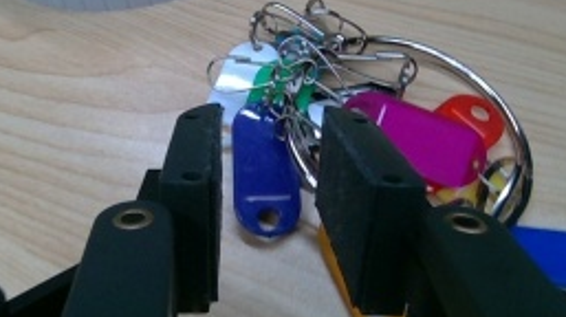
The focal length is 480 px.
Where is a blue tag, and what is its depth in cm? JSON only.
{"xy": [267, 186], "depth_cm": 15.2}
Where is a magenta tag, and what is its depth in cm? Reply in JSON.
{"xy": [439, 144], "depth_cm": 15.4}
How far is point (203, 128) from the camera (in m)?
0.10
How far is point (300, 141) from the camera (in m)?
0.16
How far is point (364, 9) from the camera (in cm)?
20.7
